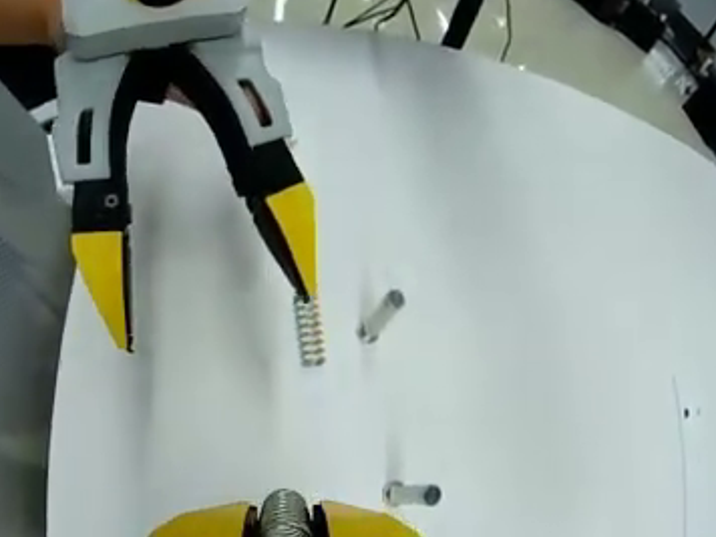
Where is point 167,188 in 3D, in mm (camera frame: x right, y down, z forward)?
(-147, -67, 310)

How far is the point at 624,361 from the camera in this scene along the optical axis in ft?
1.152

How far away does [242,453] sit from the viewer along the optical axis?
231mm

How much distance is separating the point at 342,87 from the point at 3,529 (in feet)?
1.620

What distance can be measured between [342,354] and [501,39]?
250.1 cm

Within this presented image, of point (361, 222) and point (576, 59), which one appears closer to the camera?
point (361, 222)

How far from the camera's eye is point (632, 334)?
0.371m

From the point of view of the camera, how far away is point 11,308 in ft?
0.733

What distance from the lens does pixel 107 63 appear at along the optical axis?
0.141m

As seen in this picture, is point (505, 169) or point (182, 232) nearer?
point (182, 232)

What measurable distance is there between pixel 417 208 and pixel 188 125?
0.699 feet

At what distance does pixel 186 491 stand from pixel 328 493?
0.285 ft

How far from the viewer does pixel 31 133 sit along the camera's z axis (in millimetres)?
233

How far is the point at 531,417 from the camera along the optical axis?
0.967ft

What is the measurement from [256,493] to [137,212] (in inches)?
8.74

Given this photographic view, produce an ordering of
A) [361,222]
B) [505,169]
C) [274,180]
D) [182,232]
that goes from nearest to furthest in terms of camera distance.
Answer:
[274,180] < [182,232] < [361,222] < [505,169]

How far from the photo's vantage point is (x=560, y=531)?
10.09 inches

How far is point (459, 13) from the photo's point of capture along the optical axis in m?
0.578

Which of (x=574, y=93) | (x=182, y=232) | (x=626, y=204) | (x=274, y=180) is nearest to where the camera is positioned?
(x=274, y=180)

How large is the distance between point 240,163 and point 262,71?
4.5 cm

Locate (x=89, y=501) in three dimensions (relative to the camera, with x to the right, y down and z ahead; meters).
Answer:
(-0.156, 0.139, 0.190)

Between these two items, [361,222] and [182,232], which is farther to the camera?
[361,222]

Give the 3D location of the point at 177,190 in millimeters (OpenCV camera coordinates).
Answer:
(-138, -65, 311)
